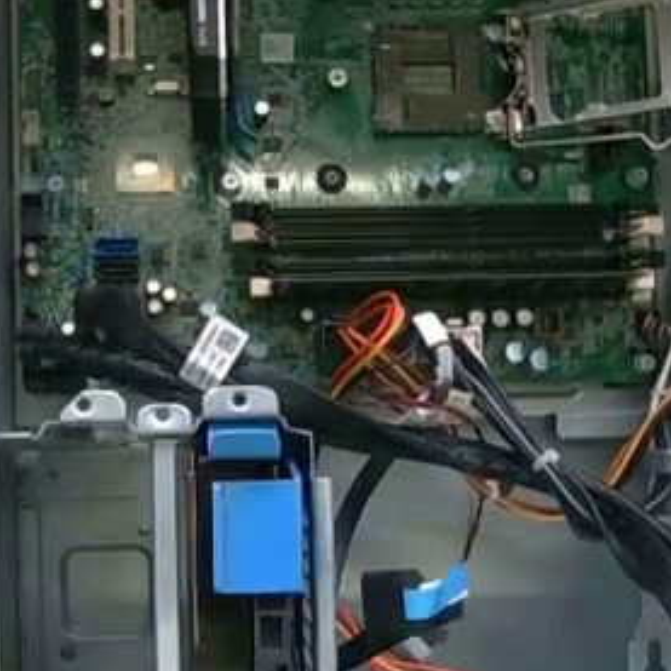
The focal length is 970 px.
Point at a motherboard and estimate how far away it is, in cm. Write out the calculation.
Location: (330, 73)
Endpoints: (20, 115), (657, 115)
Apparent size = 657 - 20 = 637 px
Real size ≈ 23.7 cm
Depth = focal length · real size / apparent size = 970 · 23.7 / 637 = 36.1 cm
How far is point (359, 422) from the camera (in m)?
0.297
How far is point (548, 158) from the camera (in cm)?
37.0
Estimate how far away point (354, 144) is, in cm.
37.0
